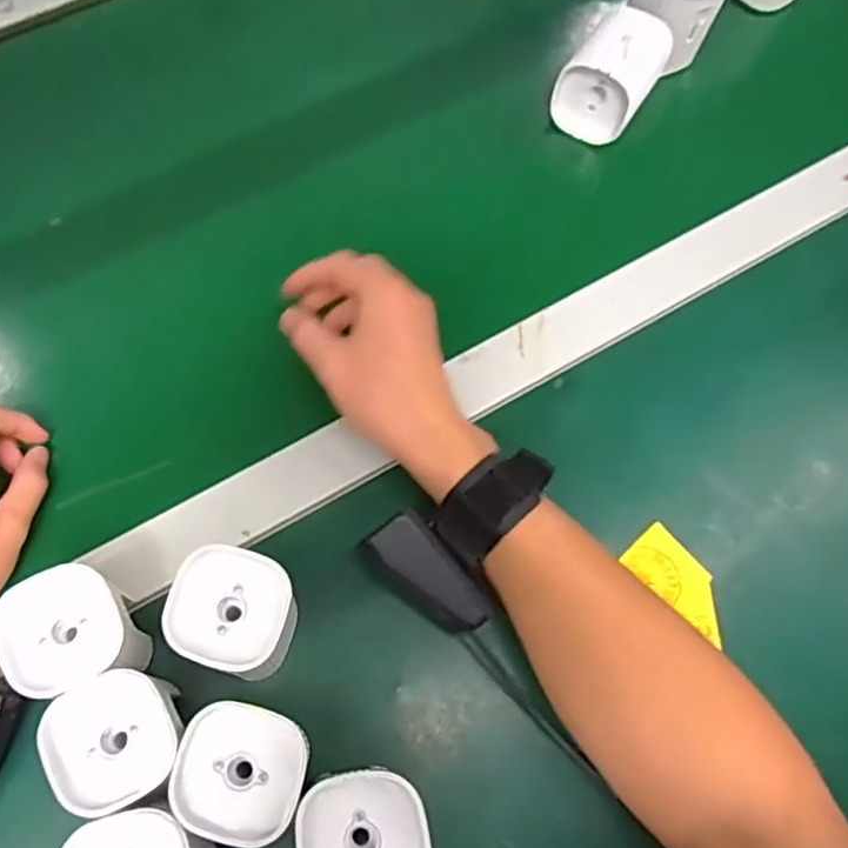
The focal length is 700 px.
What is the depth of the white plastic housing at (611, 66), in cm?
47.6
